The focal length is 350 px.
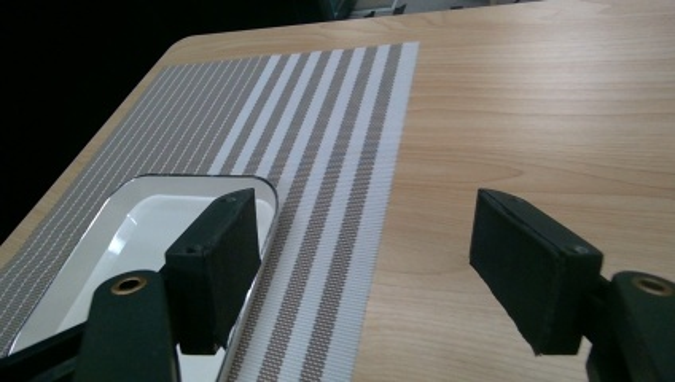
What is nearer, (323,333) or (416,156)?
(323,333)

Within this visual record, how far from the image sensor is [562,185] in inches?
7.66

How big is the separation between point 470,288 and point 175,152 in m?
0.262

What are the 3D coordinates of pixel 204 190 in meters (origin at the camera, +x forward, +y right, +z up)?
(0.265, -0.101, 0.000)

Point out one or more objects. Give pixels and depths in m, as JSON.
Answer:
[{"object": "placemat", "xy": [319, 159], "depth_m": 0.255}]

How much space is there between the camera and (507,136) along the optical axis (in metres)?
0.224

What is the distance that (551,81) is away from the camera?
0.787 ft

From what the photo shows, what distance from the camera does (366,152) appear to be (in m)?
0.247

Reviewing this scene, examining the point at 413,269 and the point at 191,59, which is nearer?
the point at 413,269

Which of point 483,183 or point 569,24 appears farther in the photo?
point 569,24

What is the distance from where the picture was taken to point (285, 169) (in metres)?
0.258

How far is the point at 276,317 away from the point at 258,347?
18 millimetres

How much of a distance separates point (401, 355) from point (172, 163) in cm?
24.0

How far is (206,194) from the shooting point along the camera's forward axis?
0.265m

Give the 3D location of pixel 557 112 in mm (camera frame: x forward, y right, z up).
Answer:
(224, 144, 51)

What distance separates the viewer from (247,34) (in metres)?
0.400

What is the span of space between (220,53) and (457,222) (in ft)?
1.067

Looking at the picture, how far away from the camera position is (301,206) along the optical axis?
0.770 feet
